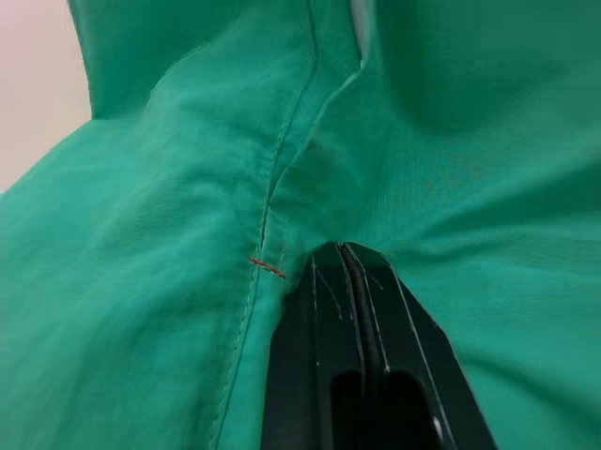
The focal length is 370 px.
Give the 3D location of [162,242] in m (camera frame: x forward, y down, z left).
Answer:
(0.077, 0.004, 0.029)

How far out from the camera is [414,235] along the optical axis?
0.097m

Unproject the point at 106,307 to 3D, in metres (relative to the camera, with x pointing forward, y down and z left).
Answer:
(0.068, 0.015, 0.036)

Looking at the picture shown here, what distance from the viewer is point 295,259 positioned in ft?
0.272

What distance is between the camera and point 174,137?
3.58 inches

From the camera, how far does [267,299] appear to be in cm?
7.6

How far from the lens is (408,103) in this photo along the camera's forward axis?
100 mm

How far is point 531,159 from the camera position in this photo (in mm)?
96

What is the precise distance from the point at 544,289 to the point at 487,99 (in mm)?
51

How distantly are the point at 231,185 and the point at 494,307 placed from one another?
0.068m

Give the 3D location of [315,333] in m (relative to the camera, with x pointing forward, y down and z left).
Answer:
(0.061, 0.018, -0.002)

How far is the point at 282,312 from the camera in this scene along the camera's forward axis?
75 mm

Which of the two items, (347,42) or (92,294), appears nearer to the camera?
(92,294)

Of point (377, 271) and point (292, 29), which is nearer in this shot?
point (377, 271)

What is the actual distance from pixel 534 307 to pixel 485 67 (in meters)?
0.063

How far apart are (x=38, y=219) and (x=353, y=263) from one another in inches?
2.98

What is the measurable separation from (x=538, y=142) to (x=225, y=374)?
95 mm

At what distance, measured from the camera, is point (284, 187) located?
0.287 feet

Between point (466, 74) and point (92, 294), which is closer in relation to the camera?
point (92, 294)

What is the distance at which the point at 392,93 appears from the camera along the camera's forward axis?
99 millimetres
